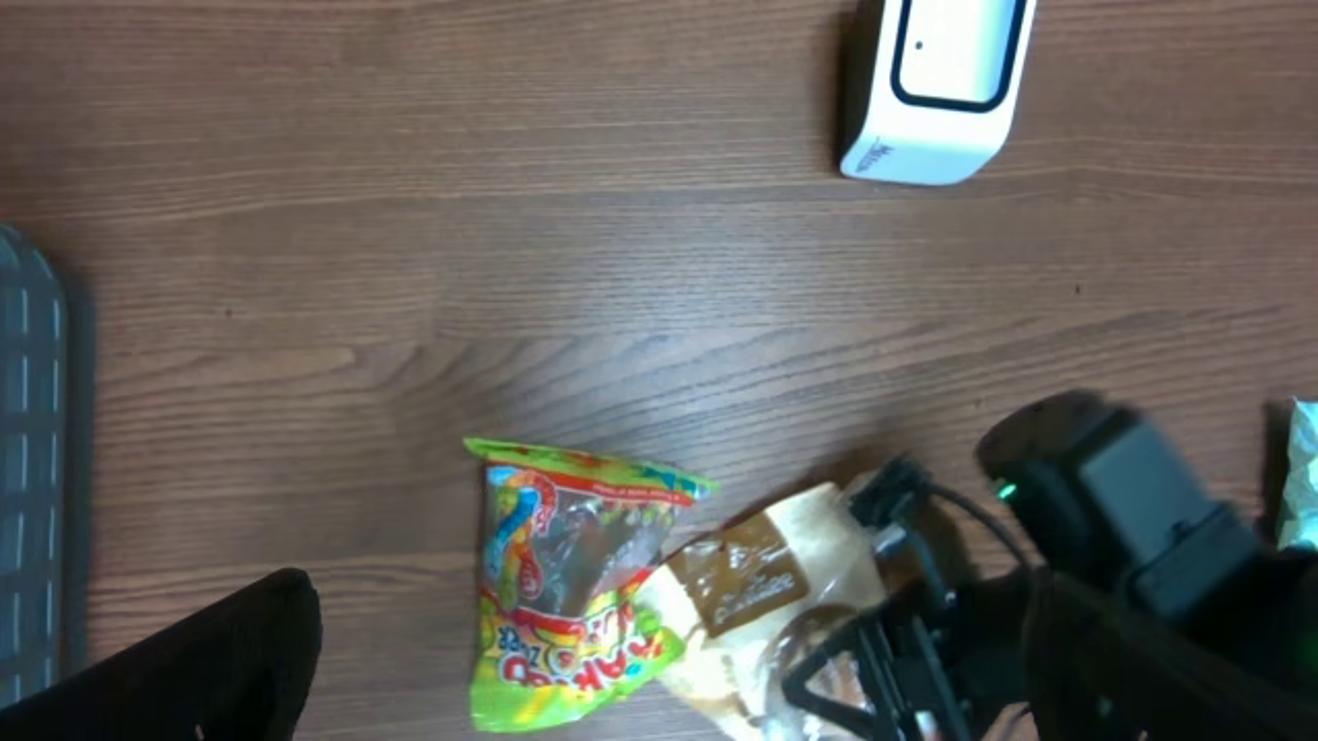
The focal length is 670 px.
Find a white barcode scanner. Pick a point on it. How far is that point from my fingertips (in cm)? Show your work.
Where the fingertips would meet: at (656, 609), depth ~ 9.5 cm
White barcode scanner: at (935, 50), depth ~ 37.5 cm
Forward = object depth - fingertip depth = 37.5 - 9.5 = 28.0 cm
Right of the fingertips ~ 15.5 cm
Down from the fingertips ~ -21.6 cm
Distance = sqrt(forward**2 + right**2 + down**2) = sqrt(28.0**2 + 15.5**2 + (-21.6)**2) = 38.6 cm
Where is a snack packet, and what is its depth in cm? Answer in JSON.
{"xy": [583, 507], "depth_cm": 37.1}
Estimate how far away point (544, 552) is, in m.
0.363
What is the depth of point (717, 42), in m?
0.437
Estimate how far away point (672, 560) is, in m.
0.412
